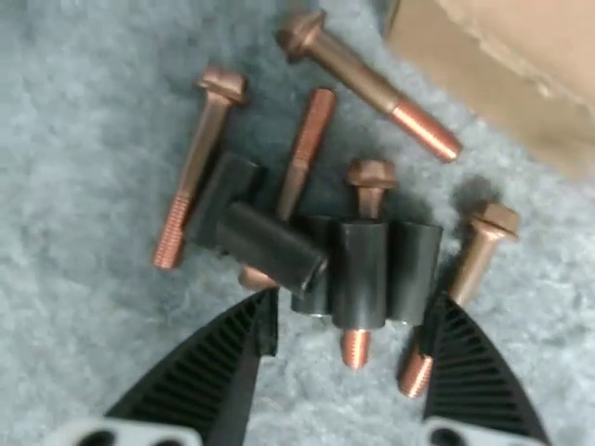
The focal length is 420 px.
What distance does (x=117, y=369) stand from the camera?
0.160m

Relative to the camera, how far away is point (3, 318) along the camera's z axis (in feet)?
0.527

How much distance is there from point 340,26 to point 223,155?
6.3cm

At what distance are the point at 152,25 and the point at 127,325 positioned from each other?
0.112 metres

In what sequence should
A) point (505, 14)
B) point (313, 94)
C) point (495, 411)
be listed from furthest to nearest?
point (313, 94), point (505, 14), point (495, 411)

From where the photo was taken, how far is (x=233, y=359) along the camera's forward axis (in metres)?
0.098

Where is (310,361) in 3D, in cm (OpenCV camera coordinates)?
(0.0, 5.2, 15.6)

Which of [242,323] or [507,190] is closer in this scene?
[242,323]

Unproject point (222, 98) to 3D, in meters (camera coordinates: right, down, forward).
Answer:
(-0.029, -0.043, 0.144)

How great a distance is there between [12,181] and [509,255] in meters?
0.186

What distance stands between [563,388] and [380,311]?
0.256 feet

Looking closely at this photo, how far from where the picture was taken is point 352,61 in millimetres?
142

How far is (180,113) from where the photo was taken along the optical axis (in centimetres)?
15.5

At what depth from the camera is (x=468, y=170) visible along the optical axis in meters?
0.151

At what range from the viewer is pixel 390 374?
0.155 m

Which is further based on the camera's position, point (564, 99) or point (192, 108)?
point (192, 108)

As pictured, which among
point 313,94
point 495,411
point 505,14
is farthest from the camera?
point 313,94

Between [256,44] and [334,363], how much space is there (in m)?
0.121

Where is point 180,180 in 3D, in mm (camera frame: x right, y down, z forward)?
(-45, -15, 149)

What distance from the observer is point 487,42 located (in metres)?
0.107

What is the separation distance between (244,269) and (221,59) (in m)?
0.077

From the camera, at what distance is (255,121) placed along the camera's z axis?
15.4cm
